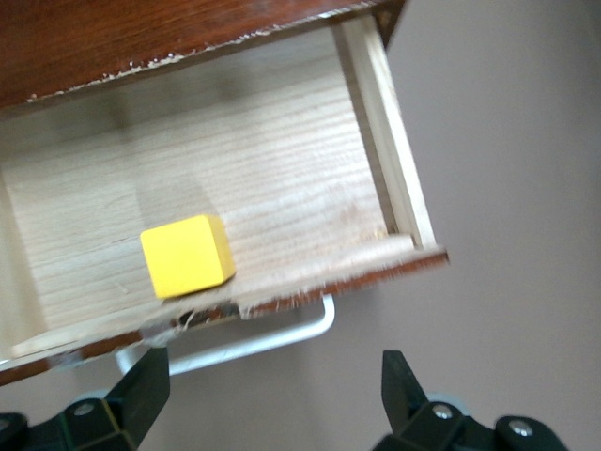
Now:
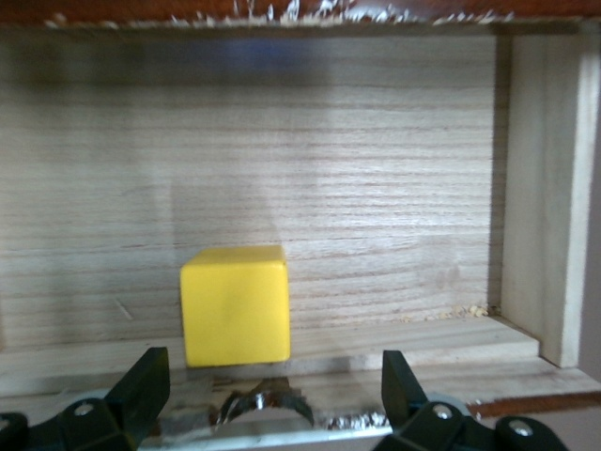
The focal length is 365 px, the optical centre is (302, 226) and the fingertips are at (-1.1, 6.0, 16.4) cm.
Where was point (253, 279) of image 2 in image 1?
[187, 229]
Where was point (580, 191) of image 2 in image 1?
[393, 119]
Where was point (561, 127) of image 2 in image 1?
[373, 82]
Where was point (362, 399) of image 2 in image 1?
[274, 294]
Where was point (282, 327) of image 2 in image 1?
[212, 259]
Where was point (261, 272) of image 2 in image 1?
[191, 224]
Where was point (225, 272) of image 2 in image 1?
[168, 230]
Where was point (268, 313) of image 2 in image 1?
[202, 251]
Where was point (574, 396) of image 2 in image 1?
[423, 260]
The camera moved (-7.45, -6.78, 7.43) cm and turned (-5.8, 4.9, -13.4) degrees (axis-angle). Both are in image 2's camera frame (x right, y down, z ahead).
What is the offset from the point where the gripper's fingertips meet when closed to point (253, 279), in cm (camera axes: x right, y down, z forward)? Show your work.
Same point in image 1: (187, 229)
Lens distortion: small
Without the rotation = (187, 229) rotated by (5.8, -4.9, 13.4) degrees = (158, 160)
Disparity in y = 160 - 279 = -119 px
Pixels from centre = 160 - 226 = -66 px
Depth = (focal length * move down - pixels from centre * move ahead) / disparity = (365 * (-6.78) - (-66) * 7.43) / (-119) = (-2474.7 - (-490.38)) / (-119) = -1984.32 / (-119) = 16.7 cm
Right of the camera = (x - centre x) * depth / focal length = (253 - 302) * 16.7 / 365 = -2.2 cm
Down from the camera = (y - centre y) * depth / focal length = (279 - 226) * 16.7 / 365 = 2.4 cm
Offset = (right, down, depth) - fingertips = (-2.2, 2.4, 16.7) - (-1.1, 6.0, 16.4) = (-1.1, -3.6, 0.3) cm
Would closing now pinch that exact spot? no
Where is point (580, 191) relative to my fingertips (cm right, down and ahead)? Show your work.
Same point in image 1: (393, 119)
Lens distortion: small
Without the rotation = (393, 119) rotated by (5.8, -4.9, 13.4) degrees = (390, 102)
Disparity in x = 390 - 580 = -190 px
Pixels from centre = 390 - 302 = 88 px
Depth = (focal length * move right - pixels from centre * move ahead) / disparity = (365 * (-7.45) - 88 * 7.43) / (-190) = (-2719.25 - 653.84) / (-190) = -3373.09 / (-190) = 17.8 cm
Right of the camera: about 13.8 cm
Down from the camera: about -1.8 cm
Offset = (right, down, depth) - fingertips = (13.8, -1.8, 17.8) - (-1.1, 6.0, 16.4) = (14.9, -7.8, 1.4) cm
Would closing now pinch that exact spot? no
